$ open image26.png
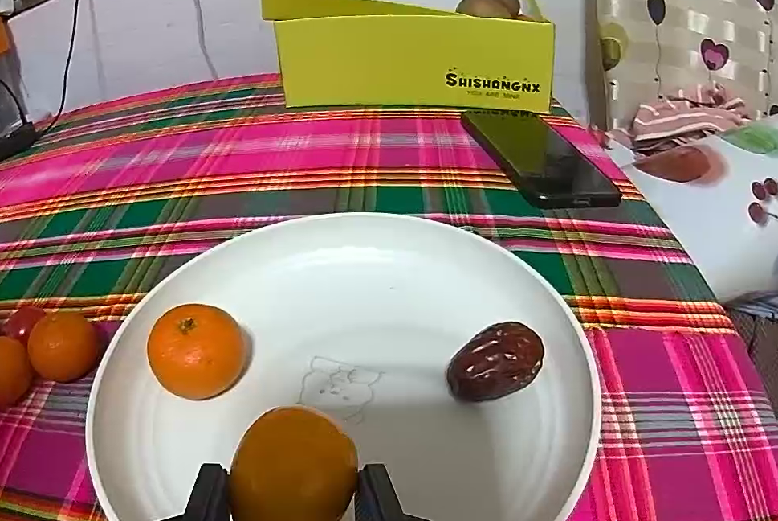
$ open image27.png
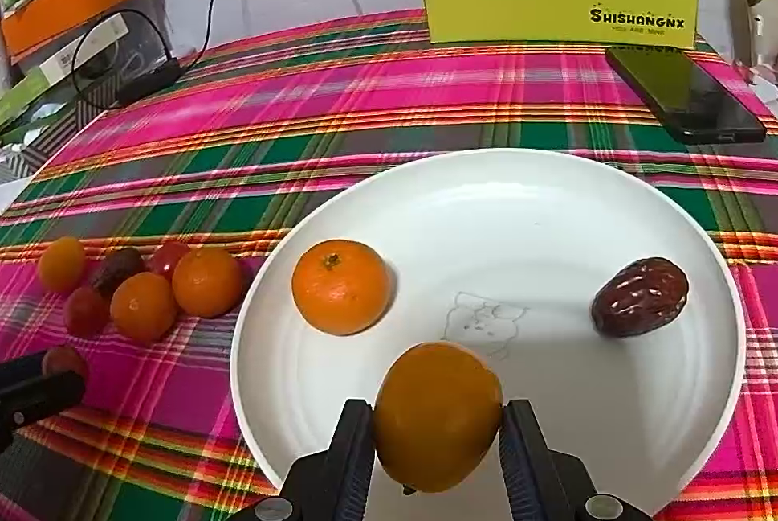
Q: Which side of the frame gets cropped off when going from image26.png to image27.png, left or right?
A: right
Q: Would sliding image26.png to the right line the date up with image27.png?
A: yes
